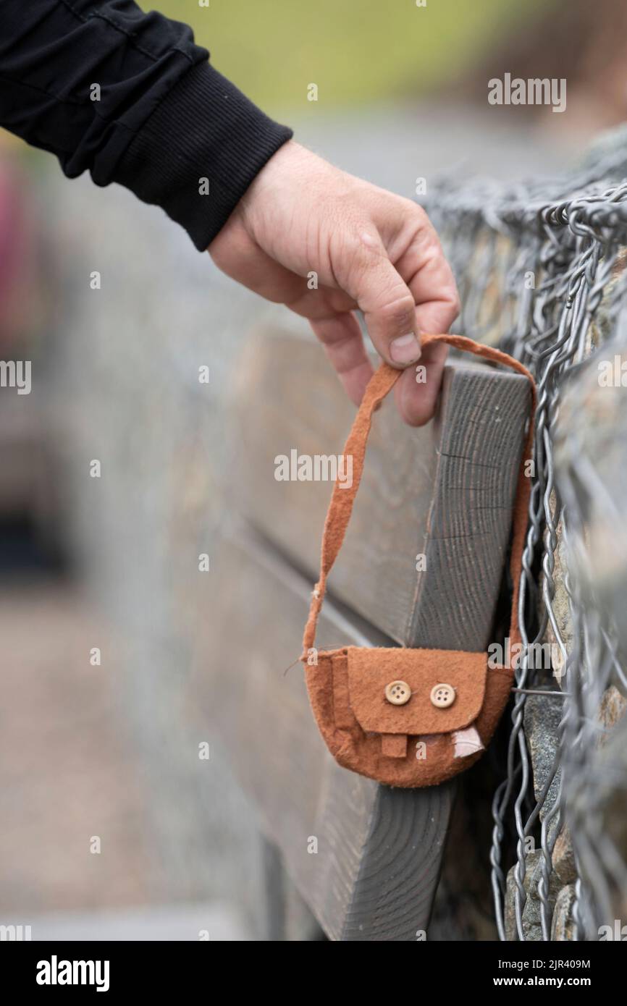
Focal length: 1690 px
How wide does the hand have to open to take the brown felt purse at [407, 682]? Roughly is fine. Tell me briefly.
For the brown felt purse at [407, 682], the width is 11cm.
How wide does the hand have to open to take the ribbed cuff at [200, 153]? Roughly is fine. Tell me briefly.
For the ribbed cuff at [200, 153], the width is 8cm.
Quick question, how long is the purse flap at [418, 687]? Roughly is fine. Answer in a sentence.
In real life, the purse flap at [418, 687] is about 7cm long.
what's the real distance the purse strap at [358, 456] to the brown felt purse at [407, 682]
Roughly is fine. Answer in a sentence.
The distance from the purse strap at [358, 456] to the brown felt purse at [407, 682] is 13cm.
The brown felt purse at [407, 682], length end to end? Roughly is fine. Answer in a sentence.
Measured end to end, the brown felt purse at [407, 682] is approximately 24cm.
Guess how far the ribbed cuff at [200, 153] is from the lens. Roughly is fine. Answer in a sentence.
In camera coordinates, the ribbed cuff at [200, 153] has a depth of 102cm.
please estimate depth for the purse flap at [418, 687]
Roughly is fine. Answer in a sentence.
The image puts the purse flap at [418, 687] at a depth of 92cm.
What's the range from the camera to the brown felt purse at [407, 682]? Roughly is fine. Answer in a sentence.
From the lens, the brown felt purse at [407, 682] is about 92cm away.
